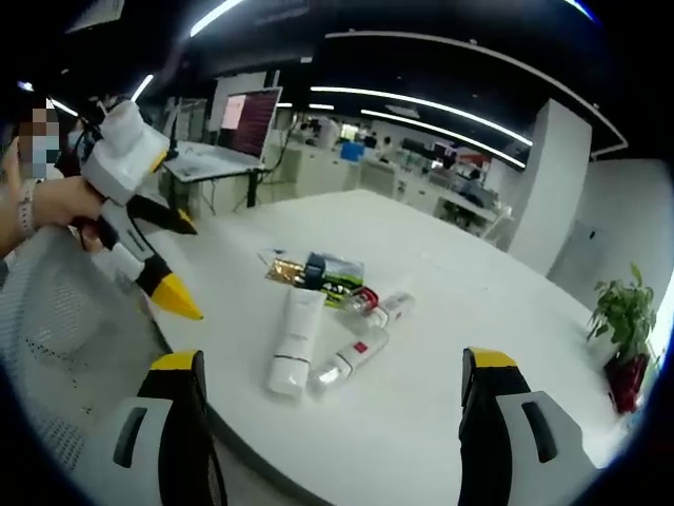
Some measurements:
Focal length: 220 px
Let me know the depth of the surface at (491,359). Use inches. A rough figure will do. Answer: Roughly 3 inches
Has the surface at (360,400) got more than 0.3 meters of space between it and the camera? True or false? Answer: False
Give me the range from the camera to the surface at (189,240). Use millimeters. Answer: Roughly 424 millimeters
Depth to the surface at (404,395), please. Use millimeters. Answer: Roughly 229 millimeters
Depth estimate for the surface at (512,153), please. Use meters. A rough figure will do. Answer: Roughly 3.18 meters
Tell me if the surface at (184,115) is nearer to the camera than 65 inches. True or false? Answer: False
